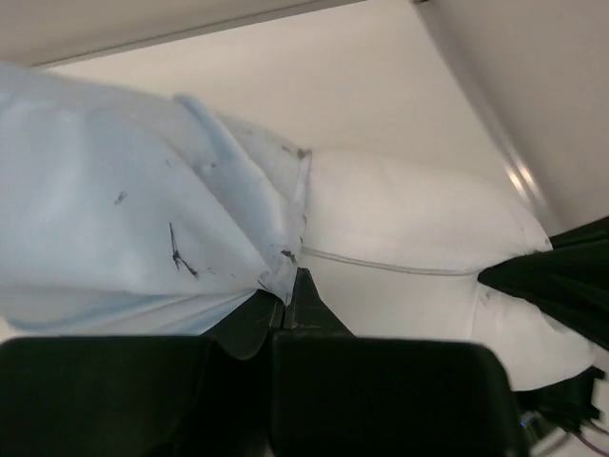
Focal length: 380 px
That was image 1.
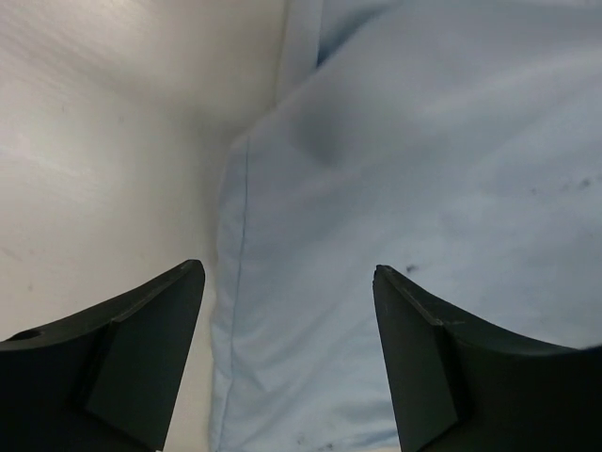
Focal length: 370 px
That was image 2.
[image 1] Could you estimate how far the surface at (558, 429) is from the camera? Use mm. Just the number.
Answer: 582
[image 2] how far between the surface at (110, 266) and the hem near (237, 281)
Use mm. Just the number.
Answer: 74
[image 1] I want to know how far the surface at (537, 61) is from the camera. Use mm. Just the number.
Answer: 660
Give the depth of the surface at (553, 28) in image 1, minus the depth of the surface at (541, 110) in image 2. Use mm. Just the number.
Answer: 388
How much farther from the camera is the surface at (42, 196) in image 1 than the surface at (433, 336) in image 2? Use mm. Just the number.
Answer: 111
